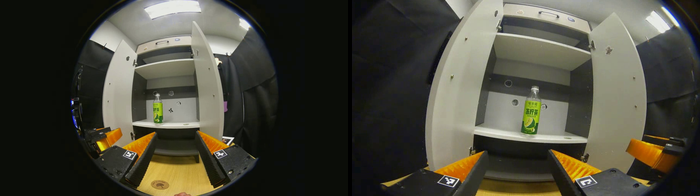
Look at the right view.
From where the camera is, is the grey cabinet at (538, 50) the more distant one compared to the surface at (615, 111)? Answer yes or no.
Yes.
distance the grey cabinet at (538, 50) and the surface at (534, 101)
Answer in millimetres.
309 millimetres.
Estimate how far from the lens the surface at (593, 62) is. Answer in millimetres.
491 millimetres.
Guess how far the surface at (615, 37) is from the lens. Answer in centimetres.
31.9 centimetres.
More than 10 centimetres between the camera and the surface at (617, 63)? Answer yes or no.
Yes.
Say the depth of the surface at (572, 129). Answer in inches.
24.6 inches.
